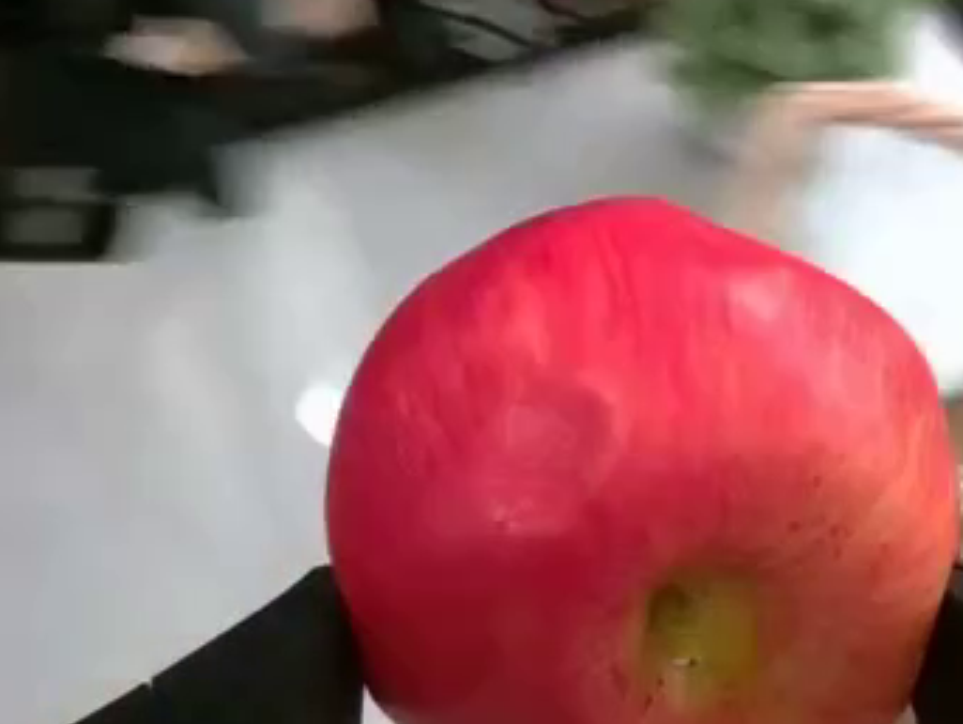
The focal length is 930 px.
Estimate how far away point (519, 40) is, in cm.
61.4
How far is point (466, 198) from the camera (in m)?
0.575
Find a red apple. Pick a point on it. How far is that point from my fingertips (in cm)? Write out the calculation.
Where the fingertips would meet: pixel (662, 618), depth ~ 10.9 cm
Red apple: pixel (643, 502), depth ~ 7.9 cm
Forward = object depth - fingertip depth = 7.9 - 10.9 = -3.0 cm
Right of the fingertips ~ -0.4 cm
Down from the fingertips ~ -1.5 cm
Total distance = sqrt(forward**2 + right**2 + down**2) = sqrt((-3.0)**2 + (-0.4)**2 + (-1.5)**2) = 3.4 cm
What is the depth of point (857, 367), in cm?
8.6
